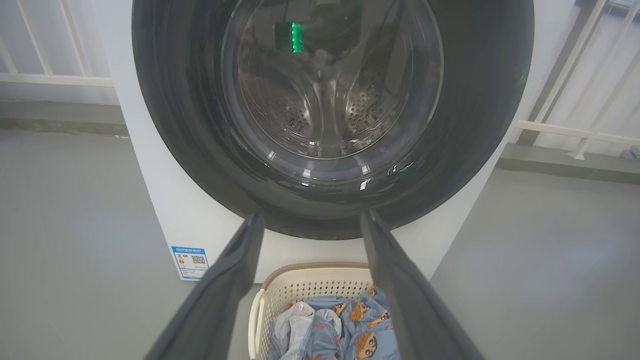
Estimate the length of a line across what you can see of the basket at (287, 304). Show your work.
Physical span ≈ 22.2 cm
Edge pixels: (248, 330), (352, 262)
Apparent span = sqrt((352 - 248)^2 + (330 - 262)^2) = 124 px
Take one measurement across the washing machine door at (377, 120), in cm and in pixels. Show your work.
Physical span ≈ 45.3 cm
Edge pixels: (152, 120), (511, 120)
Apparent span = 511 - 152 = 359 px
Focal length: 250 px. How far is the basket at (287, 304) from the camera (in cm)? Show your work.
Distance = focal length * physical span / apparent span = 250 * 22.2 / 124 = 44.8 cm
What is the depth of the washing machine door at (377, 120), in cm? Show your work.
Distance = focal length * physical span / apparent span = 250 * 45.3 / 359 = 31.5 cm
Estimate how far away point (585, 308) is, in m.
0.575
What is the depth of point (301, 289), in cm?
49.6
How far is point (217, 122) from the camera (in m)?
0.345
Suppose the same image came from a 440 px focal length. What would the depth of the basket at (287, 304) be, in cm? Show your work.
Distance = focal length * physical span / apparent span = 440 * 22.2 / 124 = 78.8 cm
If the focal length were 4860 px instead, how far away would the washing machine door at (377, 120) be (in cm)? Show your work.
Distance = focal length * physical span / apparent span = 4860 * 45.3 / 359 = 613.3 cm
